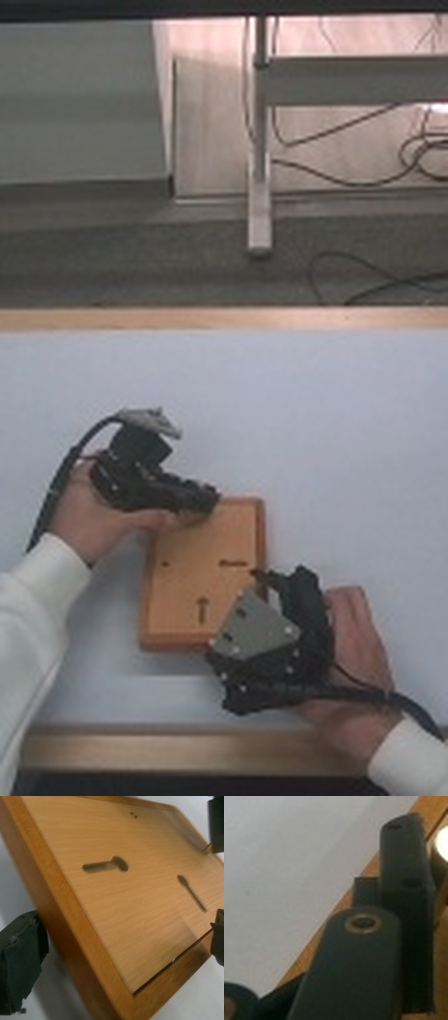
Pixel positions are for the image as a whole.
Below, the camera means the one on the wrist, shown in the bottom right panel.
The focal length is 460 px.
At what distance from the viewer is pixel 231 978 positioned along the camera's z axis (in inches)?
4.87

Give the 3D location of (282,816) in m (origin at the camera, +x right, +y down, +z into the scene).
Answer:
(-0.015, -0.027, 0.139)

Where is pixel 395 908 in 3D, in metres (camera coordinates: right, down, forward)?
(0.010, 0.000, 0.079)

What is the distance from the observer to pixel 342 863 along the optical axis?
0.138 metres

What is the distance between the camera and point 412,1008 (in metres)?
0.083

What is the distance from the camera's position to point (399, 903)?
0.079 m

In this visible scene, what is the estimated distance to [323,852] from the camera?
5.42 inches

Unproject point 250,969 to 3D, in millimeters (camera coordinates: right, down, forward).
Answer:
(-21, 16, 125)

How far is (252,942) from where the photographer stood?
12.7 cm

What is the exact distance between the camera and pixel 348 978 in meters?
0.063

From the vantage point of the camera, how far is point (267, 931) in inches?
5.07

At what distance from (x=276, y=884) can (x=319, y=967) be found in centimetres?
7.0

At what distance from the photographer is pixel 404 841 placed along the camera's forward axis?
93mm

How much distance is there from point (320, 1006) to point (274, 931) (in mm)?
71
